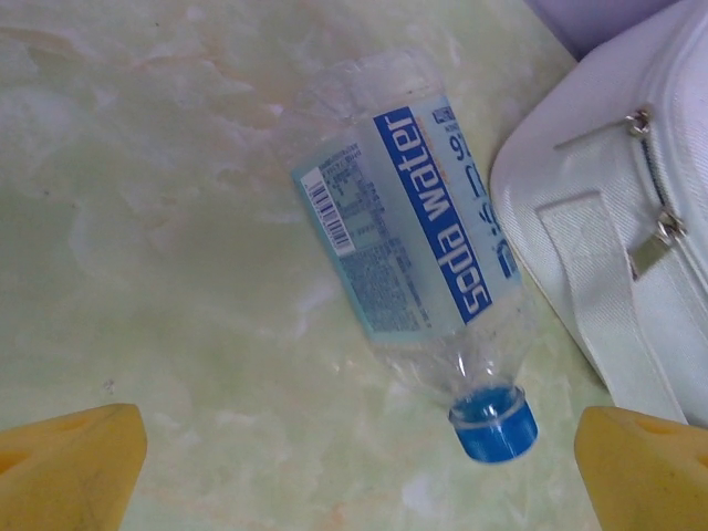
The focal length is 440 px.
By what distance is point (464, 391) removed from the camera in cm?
15.3

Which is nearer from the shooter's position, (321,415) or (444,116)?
(444,116)

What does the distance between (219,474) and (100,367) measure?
0.181ft

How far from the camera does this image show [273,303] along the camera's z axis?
0.566 feet

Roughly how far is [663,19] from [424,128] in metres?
0.198

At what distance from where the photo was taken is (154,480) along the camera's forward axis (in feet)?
0.469

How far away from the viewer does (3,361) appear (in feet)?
0.421

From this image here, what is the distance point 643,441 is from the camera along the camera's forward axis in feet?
0.233

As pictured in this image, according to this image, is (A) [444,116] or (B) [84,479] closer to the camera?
(B) [84,479]

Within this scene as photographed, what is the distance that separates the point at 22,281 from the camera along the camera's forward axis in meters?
0.133

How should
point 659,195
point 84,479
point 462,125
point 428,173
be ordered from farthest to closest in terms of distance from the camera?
point 462,125 > point 659,195 > point 428,173 > point 84,479

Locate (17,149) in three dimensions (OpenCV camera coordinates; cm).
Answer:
(-10.8, -3.7, 13.7)

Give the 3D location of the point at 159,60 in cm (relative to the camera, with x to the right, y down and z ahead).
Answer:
(-7.4, -7.8, 16.4)

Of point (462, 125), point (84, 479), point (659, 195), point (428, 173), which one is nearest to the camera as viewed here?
point (84, 479)

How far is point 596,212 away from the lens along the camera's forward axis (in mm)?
194

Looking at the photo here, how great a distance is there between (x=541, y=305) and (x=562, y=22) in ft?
0.744

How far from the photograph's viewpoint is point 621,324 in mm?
207

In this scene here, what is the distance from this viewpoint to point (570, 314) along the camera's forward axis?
239mm

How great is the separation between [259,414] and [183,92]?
4.98 inches

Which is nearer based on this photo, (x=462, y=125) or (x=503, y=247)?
(x=503, y=247)

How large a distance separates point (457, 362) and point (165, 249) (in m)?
0.111

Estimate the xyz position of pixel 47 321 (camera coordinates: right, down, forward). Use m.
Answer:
(-0.096, 0.018, 0.135)

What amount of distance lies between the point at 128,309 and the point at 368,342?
0.316 feet
